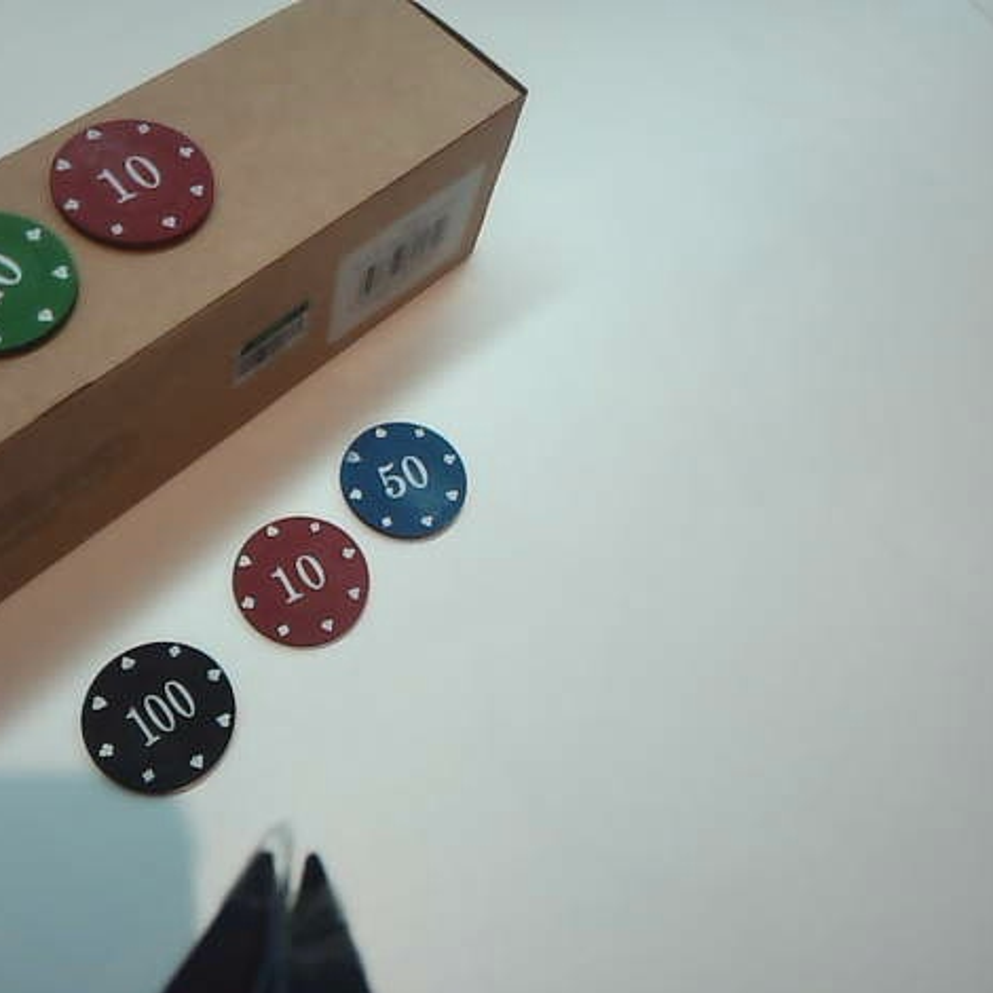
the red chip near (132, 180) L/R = left
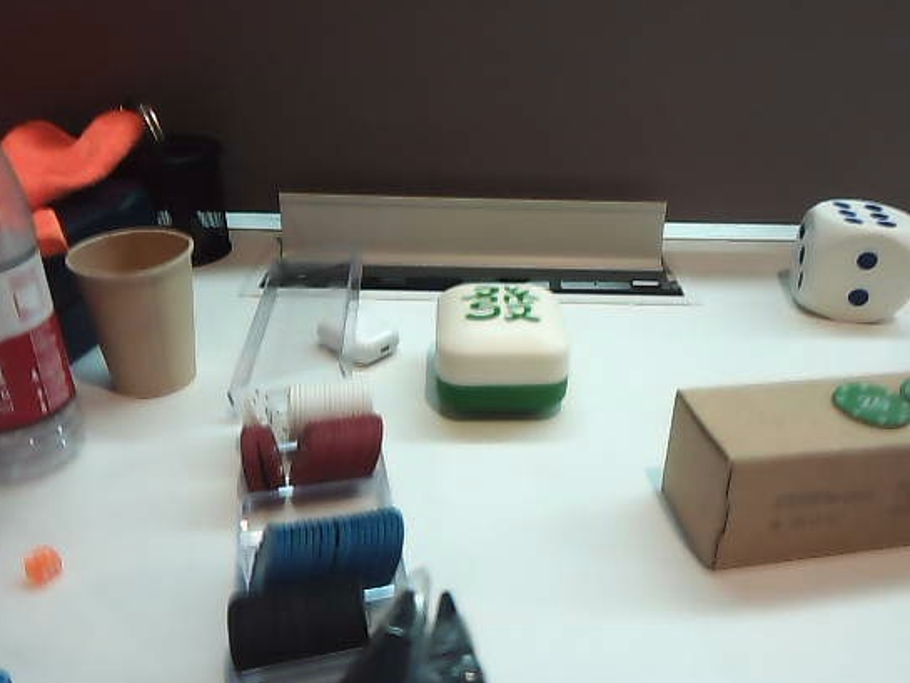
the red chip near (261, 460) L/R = left
